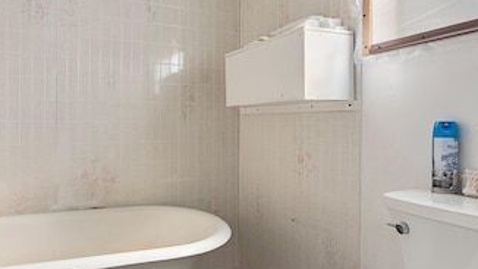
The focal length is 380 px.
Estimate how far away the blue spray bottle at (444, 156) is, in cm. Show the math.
Edges: (446, 119), (445, 193)
True size ≈ 22.4 cm
Size in pixels = sqrt((446 - 445)^2 + (193 - 119)^2) = 74 px
Distance from the camera = focal length * true size / size in pixels = 380 * 22.4 / 74 = 115.0 cm
